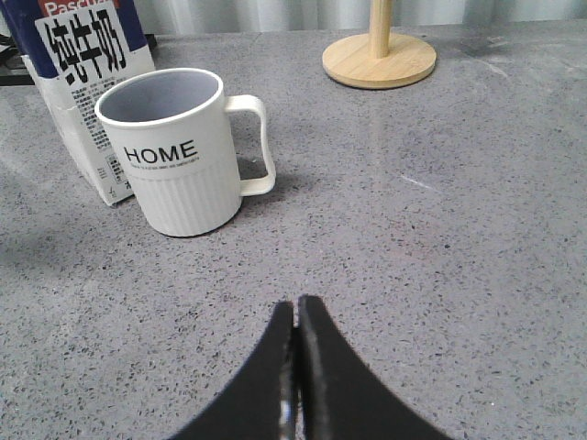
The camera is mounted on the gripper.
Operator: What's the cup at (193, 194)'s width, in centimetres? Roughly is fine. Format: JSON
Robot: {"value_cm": 10}
